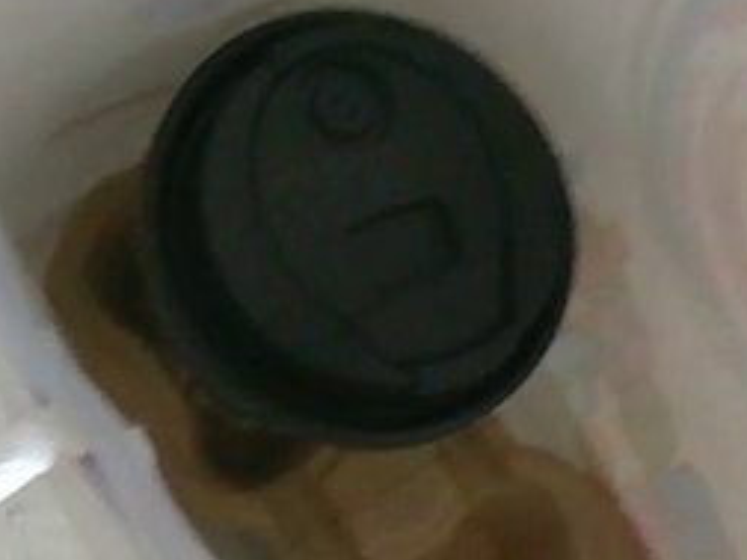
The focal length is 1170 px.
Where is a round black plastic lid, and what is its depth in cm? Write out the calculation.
Location: (357, 205)
Endpoints: (143, 228), (573, 228)
Apparent size = 573 − 143 = 430 px
True size ≈ 8.2 cm
Distance from the camera = focal length × true size ÷ apparent size = 1170 × 8.2 ÷ 430 = 22.3 cm
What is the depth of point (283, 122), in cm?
21.5
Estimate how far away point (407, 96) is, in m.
0.224
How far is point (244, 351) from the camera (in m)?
0.218
